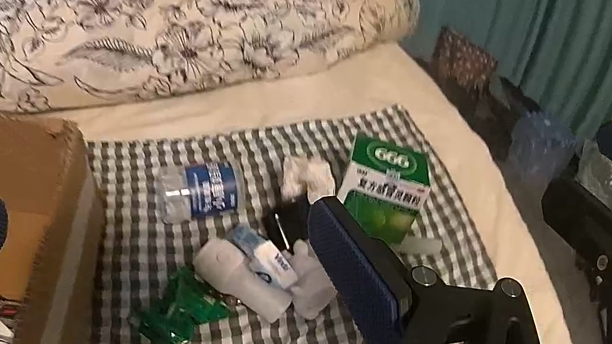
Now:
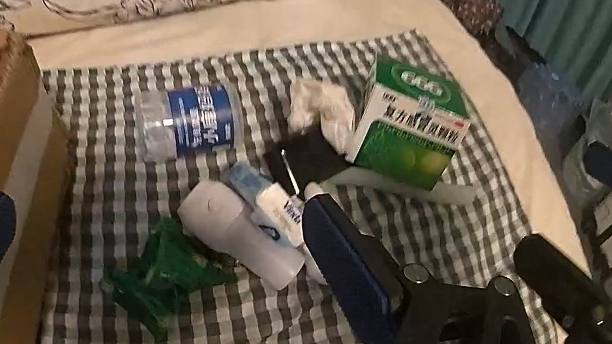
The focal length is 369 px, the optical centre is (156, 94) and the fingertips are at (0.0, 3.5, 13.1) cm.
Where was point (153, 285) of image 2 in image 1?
[174, 317]
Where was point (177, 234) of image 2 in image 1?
[191, 279]
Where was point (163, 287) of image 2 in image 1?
[181, 319]
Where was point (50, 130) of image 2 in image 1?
[93, 199]
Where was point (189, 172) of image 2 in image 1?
[200, 231]
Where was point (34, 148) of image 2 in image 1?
[83, 215]
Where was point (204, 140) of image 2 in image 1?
[213, 206]
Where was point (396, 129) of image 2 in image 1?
[368, 196]
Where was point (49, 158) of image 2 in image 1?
[92, 222]
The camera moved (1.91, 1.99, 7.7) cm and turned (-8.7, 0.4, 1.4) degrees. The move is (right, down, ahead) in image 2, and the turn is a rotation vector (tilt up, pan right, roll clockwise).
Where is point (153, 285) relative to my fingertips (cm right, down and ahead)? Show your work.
In image 1: (174, 317)
Lens distortion: too large to triangulate
Estimated depth ≈ 22.7 cm
Right of the camera ≈ -0.2 cm
Down from the camera ≈ 13.0 cm
Offset = (right, down, depth) - fingertips = (-0.2, 13.0, 22.7) - (0.0, 3.5, 13.1) = (-0.2, 9.5, 9.6) cm
Would closing now pinch that exact spot? no
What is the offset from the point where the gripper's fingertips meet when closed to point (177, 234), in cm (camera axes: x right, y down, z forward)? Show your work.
In image 1: (191, 279)
Lens distortion: too large to triangulate
Estimated depth ≈ 26.1 cm
Right of the camera ≈ 1.6 cm
Down from the camera ≈ 10.4 cm
Offset = (right, down, depth) - fingertips = (1.6, 10.4, 26.1) - (0.0, 3.5, 13.1) = (1.6, 6.9, 13.0) cm
Would closing now pinch that exact spot? no
